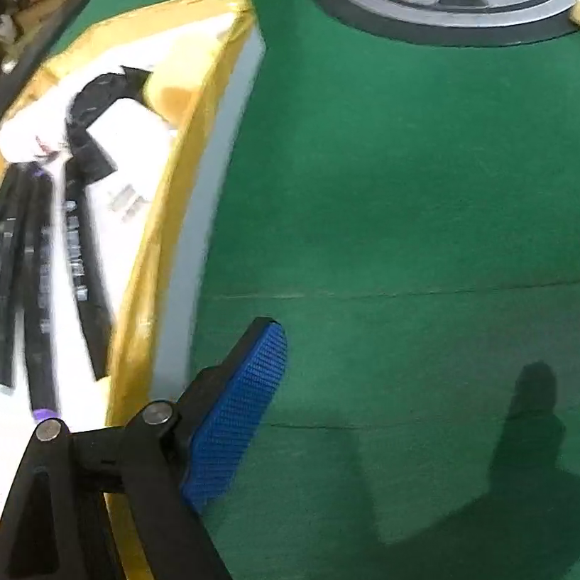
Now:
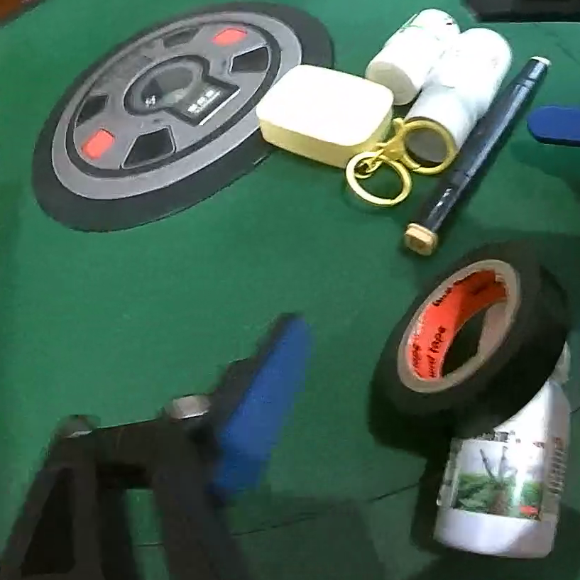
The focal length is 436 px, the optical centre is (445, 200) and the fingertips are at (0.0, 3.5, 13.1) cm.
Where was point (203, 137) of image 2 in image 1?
[512, 4]
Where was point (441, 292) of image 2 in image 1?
out of view
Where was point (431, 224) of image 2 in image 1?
out of view
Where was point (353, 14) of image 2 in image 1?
out of view
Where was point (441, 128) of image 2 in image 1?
out of view
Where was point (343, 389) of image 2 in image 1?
out of view
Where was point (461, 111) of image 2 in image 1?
out of view
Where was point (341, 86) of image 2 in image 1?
out of view
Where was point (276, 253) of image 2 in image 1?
out of view
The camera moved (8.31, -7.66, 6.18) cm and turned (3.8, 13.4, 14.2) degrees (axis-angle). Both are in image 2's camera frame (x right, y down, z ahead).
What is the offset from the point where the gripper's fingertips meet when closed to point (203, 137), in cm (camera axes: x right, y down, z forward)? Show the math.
In image 1: (512, 4)
Lens distortion: too large to triangulate
Depth ≈ 21.2 cm
Right of the camera ≈ -13.3 cm
Down from the camera ≈ -3.5 cm
Offset = (right, down, depth) - fingertips = (-13.3, -3.5, 21.2) - (0.0, 3.5, 13.1) = (-13.3, -7.0, 8.1) cm
Between the fingers? no
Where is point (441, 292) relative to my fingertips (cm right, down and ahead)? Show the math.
In image 1: out of view, so can't triangulate
Depth ≈ 13.8 cm
Right of the camera = (x - centre x) · depth / focal length = (441 - 445) · 13.8 / 436 = -0.1 cm
Down from the camera = (y - centre y) · depth / focal length = (292 - 200) · 13.8 / 436 = 2.9 cm
Offset = (right, down, depth) - fingertips = (-0.1, 2.9, 13.8) - (0.0, 3.5, 13.1) = (-0.1, -0.6, 0.7) cm
Between the fingers? maybe
